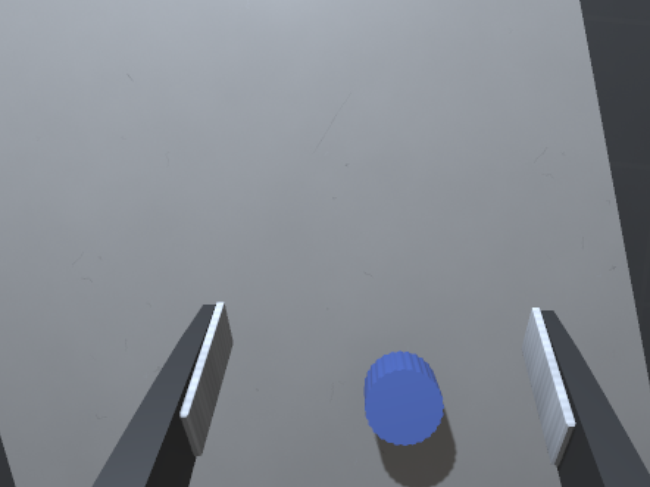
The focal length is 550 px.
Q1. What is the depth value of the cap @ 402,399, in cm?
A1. roughly 22.2 centimeters

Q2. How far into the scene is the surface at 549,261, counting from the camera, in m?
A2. roughly 0.232 meters

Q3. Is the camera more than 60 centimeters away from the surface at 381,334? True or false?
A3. false

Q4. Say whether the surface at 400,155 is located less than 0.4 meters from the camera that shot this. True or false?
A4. true

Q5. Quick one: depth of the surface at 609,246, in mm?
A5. roughly 229 millimeters

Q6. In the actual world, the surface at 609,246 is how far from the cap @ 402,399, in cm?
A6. roughly 11.1 centimeters

